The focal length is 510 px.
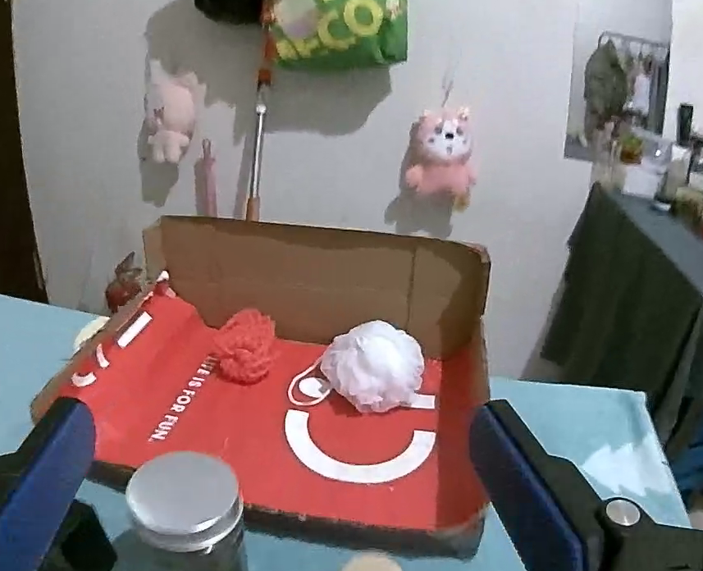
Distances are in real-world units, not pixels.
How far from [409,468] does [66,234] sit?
1.640 m

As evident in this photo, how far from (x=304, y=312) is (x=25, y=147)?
1525 mm

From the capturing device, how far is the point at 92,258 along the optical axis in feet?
5.331

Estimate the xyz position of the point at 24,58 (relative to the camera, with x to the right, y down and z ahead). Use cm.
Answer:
(-109.0, -77.6, 133.1)

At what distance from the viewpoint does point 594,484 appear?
390 millimetres

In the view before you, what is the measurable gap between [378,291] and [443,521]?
0.822 feet

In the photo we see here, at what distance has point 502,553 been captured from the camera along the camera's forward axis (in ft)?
1.083

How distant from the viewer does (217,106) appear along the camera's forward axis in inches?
52.21

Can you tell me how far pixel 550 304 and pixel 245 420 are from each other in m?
1.199

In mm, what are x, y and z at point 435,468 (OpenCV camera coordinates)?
(74, 154, 408)

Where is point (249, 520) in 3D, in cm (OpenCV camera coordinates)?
(-7.0, 17.3, 33.8)

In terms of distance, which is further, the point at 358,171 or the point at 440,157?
the point at 358,171

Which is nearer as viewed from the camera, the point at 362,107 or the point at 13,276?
the point at 362,107

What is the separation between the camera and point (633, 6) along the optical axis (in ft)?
3.355

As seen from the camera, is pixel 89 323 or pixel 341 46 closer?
pixel 89 323

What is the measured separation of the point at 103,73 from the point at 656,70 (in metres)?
1.605

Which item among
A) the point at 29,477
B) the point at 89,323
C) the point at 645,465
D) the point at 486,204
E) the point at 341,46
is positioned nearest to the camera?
the point at 29,477

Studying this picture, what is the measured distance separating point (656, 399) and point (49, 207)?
1865 millimetres

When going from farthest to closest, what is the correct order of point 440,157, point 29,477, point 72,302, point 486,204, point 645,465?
point 72,302, point 486,204, point 440,157, point 645,465, point 29,477

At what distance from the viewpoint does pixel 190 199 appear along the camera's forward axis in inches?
57.76

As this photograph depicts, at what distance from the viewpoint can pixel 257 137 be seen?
1.268 metres

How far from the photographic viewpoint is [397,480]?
0.394 meters

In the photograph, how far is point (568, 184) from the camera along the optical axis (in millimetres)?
1268
